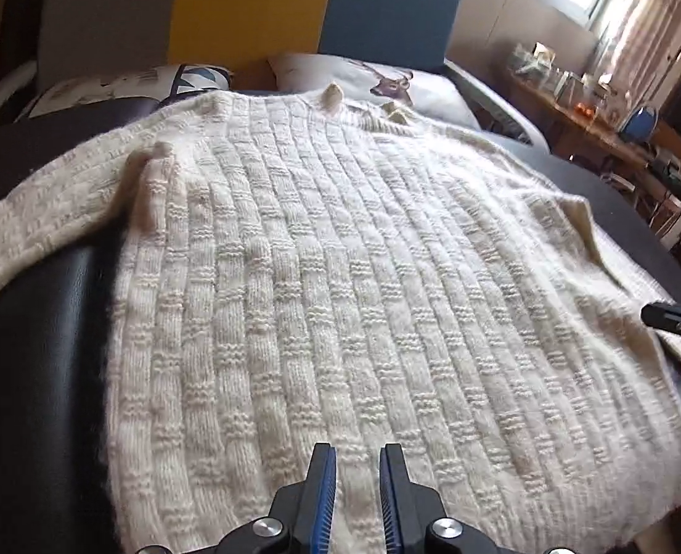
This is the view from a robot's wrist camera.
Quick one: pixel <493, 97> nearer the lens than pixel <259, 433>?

no

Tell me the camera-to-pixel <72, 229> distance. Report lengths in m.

The camera is separated from pixel <72, 229> by 0.207 meters.

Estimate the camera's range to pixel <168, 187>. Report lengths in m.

Pixel <168, 187> lies at roughly 0.221 meters from the camera.

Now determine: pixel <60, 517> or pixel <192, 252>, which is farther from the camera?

Of pixel <60, 517> and pixel <192, 252>, the more remote from the camera is pixel <192, 252>.

